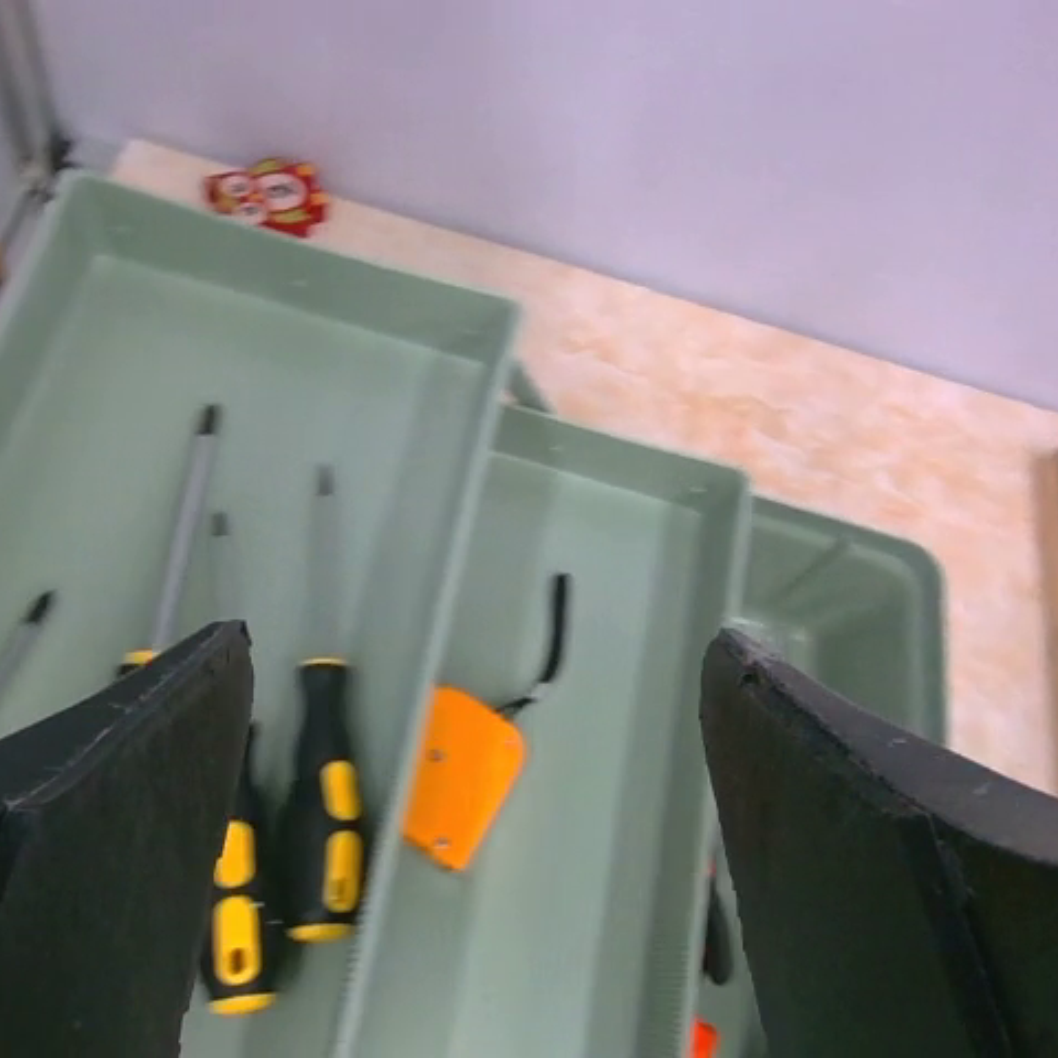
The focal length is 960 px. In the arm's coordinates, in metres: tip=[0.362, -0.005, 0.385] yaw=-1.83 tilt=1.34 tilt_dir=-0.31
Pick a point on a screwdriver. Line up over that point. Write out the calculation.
Screwdriver: at (318, 825)
Spot straight below the gripper: (361, 818)
Error right in the image ≈ -0.012 m
Error up in the image ≈ -0.002 m
Image right, in the arm's axes = (cos(yaw), sin(yaw)) = (cos(-1.83), sin(-1.83)) = (-0.256, -0.967)
Image up, in the arm's axes = (-sin(yaw), cos(yaw)) = (0.967, -0.256)
Move = error right × image right + error up × image up = -0.012 × (-0.256, -0.967) + (-0.002) × (0.967, -0.256) = (0.001, 0.012) m
Goal = tip + move = (0.362, -0.005) + (0.001, 0.012) = (0.363, 0.007) m
Distance to move = √(0.001² + 0.012²) = 0.012 m
Lined up already (within 0.02 m)? 0.012 < 0.02, so yes
